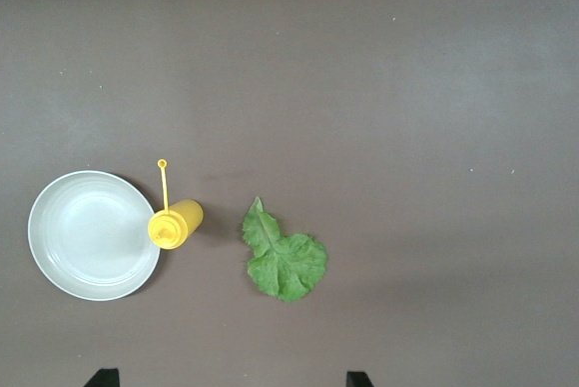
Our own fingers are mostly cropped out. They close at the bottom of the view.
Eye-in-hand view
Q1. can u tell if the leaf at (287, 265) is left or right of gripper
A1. right

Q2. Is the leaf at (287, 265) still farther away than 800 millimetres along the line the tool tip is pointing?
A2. no

